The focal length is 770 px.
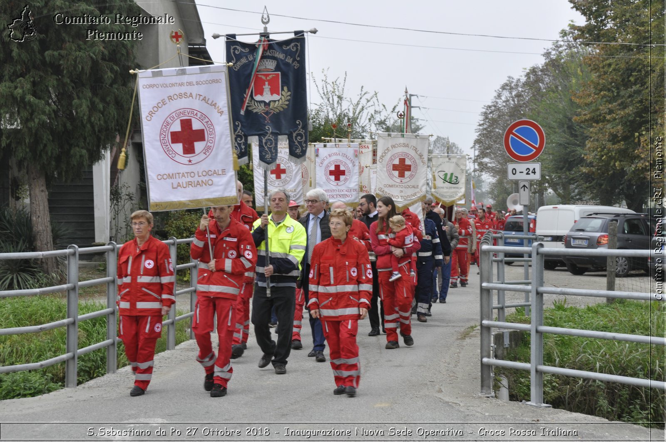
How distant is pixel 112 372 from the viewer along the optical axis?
853 centimetres

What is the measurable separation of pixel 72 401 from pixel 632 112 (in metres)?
27.2

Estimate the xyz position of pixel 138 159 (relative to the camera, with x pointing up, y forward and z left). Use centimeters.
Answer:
(197, 2452, 623)

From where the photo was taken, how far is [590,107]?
36.9 metres

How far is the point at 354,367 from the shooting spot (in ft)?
23.7

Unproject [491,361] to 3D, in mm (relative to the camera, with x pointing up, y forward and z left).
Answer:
(-1300, 7098, -1468)

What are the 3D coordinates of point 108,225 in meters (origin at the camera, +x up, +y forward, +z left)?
(-0.13, 21.80, 6.38)

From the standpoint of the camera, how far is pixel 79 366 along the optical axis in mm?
9375

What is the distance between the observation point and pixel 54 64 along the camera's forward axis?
1641cm

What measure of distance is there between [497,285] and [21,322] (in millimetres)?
6936

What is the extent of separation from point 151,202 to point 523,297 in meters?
6.62

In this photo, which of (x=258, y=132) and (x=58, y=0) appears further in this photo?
(x=58, y=0)

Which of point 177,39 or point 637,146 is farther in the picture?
point 637,146

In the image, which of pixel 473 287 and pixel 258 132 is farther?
pixel 473 287

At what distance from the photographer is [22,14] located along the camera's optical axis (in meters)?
15.8

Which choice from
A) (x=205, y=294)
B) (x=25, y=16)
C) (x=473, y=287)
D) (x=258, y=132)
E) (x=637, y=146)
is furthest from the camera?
(x=637, y=146)

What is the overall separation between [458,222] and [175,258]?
34.1ft

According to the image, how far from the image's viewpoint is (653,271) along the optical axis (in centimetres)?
662

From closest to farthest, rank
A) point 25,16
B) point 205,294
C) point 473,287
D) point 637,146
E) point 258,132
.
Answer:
1. point 205,294
2. point 258,132
3. point 25,16
4. point 473,287
5. point 637,146

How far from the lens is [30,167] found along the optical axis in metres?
16.9

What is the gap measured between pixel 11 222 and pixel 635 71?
23.2m

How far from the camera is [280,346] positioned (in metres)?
8.46

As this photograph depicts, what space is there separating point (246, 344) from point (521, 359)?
11.8ft
